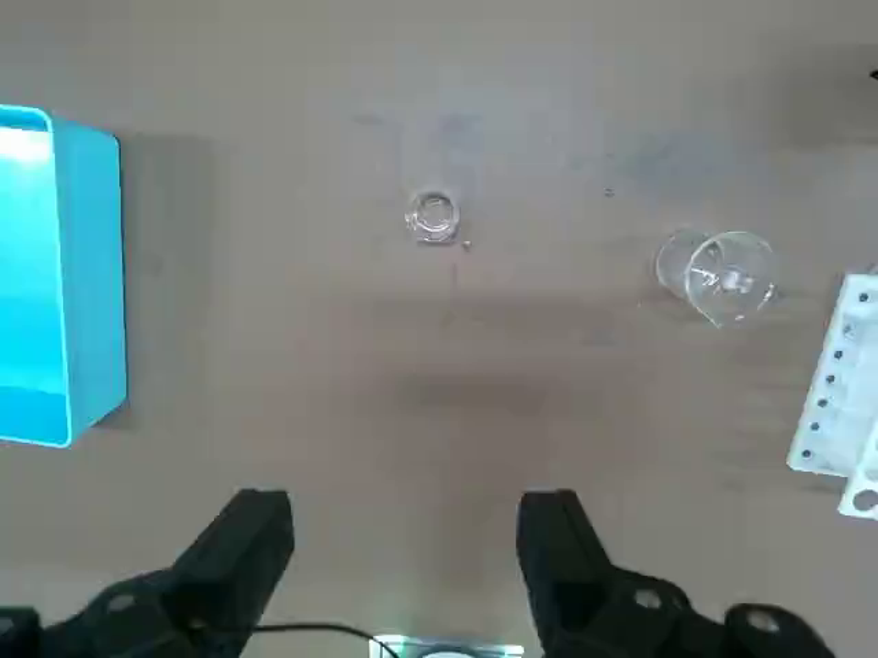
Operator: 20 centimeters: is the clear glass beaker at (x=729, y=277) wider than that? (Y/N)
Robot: N
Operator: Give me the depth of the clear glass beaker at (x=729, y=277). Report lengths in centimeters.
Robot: approx. 54 centimeters
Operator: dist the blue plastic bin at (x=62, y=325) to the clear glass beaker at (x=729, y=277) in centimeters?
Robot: approx. 67 centimeters
